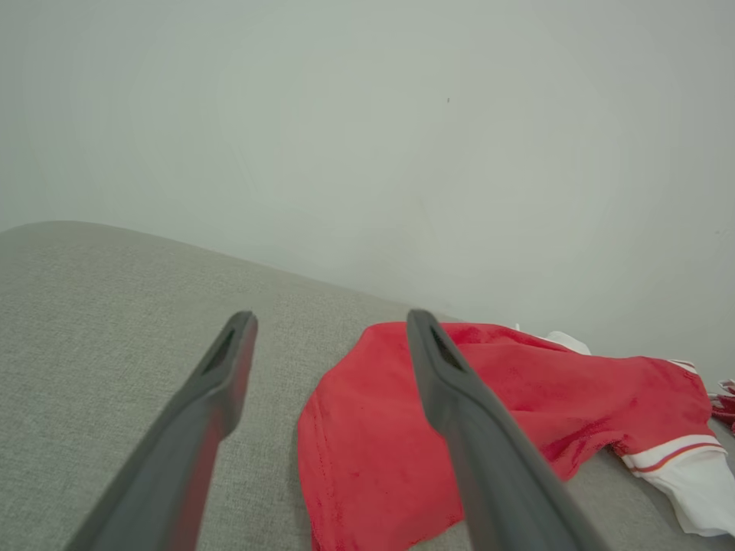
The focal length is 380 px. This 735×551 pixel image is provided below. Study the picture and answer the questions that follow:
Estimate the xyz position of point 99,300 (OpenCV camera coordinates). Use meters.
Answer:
(-0.214, 0.019, 0.275)

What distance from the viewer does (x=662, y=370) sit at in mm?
379

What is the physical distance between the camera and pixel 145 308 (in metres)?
0.283

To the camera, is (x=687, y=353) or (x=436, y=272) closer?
(x=436, y=272)

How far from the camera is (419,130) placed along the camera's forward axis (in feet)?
2.053

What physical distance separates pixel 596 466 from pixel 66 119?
32.68 inches

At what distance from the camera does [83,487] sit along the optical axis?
0.155m

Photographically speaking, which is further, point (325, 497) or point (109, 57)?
point (109, 57)

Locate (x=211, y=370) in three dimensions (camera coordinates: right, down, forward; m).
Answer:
(-0.035, 0.021, 0.079)

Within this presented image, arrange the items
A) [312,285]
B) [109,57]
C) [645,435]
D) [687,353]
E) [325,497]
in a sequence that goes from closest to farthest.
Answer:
[325,497], [645,435], [312,285], [109,57], [687,353]

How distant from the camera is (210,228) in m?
0.658

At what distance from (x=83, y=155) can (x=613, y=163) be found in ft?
2.965

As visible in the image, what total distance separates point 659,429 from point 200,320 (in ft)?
1.251

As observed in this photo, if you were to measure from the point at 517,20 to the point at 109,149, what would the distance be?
2.215 ft

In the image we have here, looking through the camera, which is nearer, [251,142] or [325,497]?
[325,497]

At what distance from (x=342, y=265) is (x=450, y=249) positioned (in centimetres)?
19.9

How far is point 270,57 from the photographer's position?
0.562 meters

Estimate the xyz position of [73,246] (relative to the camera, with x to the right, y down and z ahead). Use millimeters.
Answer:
(-294, -31, 341)

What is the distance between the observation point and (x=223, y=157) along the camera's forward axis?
61.1 cm

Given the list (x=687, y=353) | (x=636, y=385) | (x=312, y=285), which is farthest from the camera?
(x=687, y=353)

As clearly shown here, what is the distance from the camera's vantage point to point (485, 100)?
0.620m

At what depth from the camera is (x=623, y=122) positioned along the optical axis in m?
0.654

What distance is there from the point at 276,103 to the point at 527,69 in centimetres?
39.0
